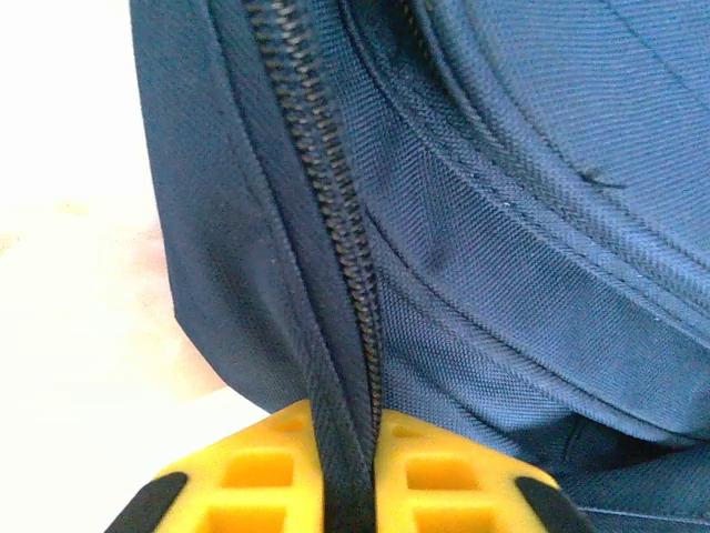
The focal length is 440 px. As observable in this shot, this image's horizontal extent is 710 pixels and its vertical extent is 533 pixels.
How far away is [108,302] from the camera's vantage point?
92 mm

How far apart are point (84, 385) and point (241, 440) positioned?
4.3 centimetres

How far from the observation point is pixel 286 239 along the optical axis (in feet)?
0.208

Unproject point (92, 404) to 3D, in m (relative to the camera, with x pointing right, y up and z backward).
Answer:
(-0.056, -0.029, -0.094)

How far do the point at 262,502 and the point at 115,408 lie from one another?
0.055 m

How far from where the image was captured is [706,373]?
12.1 cm

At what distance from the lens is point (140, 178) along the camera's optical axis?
9.1cm

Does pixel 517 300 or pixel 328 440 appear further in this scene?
pixel 517 300

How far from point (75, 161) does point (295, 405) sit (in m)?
0.065

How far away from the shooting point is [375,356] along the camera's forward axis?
71 millimetres

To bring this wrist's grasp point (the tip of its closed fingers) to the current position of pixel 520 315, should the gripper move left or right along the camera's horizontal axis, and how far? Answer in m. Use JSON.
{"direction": "right", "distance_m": 0.035}

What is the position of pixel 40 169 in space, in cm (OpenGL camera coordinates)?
(-5.9, 1.9, -8.3)

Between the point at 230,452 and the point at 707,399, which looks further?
the point at 707,399

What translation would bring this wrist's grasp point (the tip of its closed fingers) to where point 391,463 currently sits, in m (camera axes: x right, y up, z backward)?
(0.006, 0.004, 0.026)

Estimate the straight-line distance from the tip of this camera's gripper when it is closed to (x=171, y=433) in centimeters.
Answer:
4.4

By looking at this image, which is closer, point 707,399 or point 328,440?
point 328,440

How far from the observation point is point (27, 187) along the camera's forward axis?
0.083 meters

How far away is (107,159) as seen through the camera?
8.7 centimetres

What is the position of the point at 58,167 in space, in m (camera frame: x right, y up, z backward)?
(-0.056, 0.020, -0.084)

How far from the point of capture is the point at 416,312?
0.085 m

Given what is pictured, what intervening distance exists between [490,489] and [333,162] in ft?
0.165

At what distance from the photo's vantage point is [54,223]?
86 mm

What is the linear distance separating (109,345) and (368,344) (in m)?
0.060

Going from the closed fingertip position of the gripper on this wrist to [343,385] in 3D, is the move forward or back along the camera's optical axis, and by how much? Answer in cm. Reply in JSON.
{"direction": "back", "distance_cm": 2.5}

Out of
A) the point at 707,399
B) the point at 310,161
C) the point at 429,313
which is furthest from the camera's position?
the point at 707,399

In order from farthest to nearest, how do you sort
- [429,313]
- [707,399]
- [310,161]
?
[707,399] > [429,313] > [310,161]

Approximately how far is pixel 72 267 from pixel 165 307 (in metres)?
0.020
